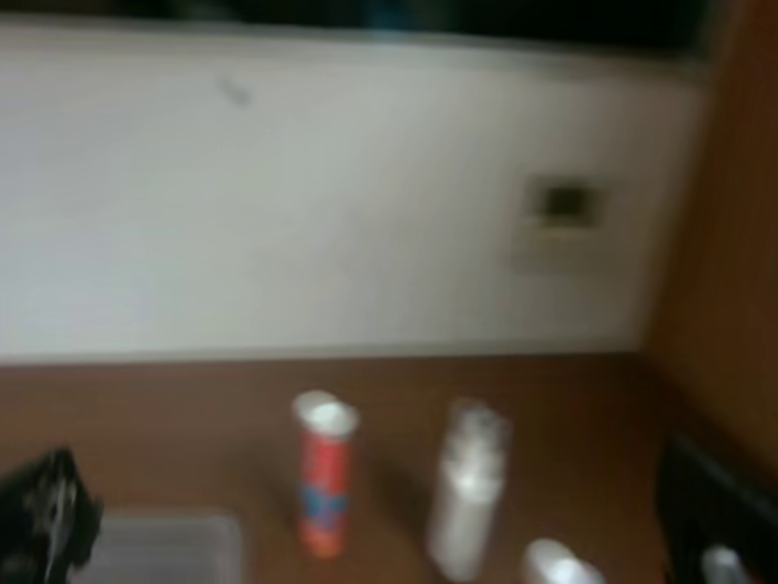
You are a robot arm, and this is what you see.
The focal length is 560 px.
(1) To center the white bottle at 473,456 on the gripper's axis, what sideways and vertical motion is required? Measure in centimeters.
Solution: right: 9.3cm, down: 22.0cm
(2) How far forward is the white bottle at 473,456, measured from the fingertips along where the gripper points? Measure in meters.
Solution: 0.244m
